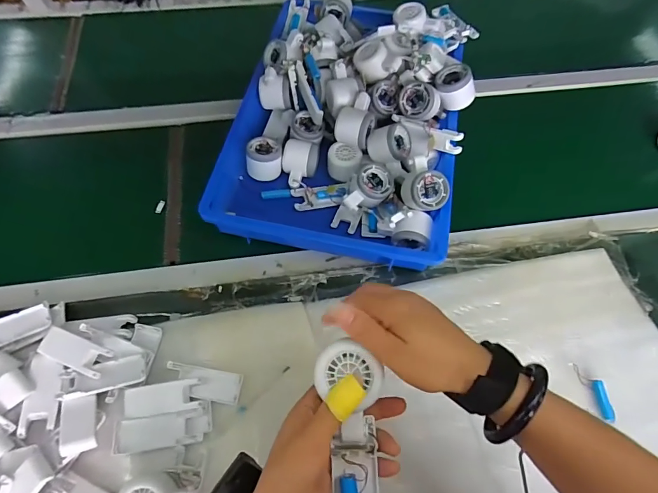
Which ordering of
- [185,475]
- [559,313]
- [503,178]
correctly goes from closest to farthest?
1. [185,475]
2. [559,313]
3. [503,178]

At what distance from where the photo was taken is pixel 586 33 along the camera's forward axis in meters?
1.29

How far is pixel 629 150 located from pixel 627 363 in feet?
1.62

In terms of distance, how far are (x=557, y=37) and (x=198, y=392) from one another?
149.0 cm

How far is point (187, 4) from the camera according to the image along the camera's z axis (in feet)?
3.05

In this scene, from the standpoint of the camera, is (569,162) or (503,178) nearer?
(569,162)

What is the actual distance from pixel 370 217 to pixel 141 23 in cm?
71.6

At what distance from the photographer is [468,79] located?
64.9 cm

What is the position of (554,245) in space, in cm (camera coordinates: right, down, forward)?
(36.3, -0.1, 64.5)

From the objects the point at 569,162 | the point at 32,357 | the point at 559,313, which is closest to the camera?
the point at 32,357

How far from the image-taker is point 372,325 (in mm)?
312

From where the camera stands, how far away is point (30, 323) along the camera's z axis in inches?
22.01

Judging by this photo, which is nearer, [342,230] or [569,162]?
[342,230]

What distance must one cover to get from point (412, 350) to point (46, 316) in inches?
20.59

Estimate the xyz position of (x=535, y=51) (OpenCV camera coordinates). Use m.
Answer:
(0.697, -0.656, 1.354)

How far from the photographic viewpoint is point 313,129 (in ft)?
2.31

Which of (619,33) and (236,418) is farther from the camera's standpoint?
(619,33)

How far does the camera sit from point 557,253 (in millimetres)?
639

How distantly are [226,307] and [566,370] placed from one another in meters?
0.49

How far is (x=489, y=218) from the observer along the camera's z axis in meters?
1.16

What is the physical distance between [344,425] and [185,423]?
0.27 metres

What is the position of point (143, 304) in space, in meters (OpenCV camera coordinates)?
(-0.272, 0.086, 0.601)

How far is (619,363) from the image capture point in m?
0.55
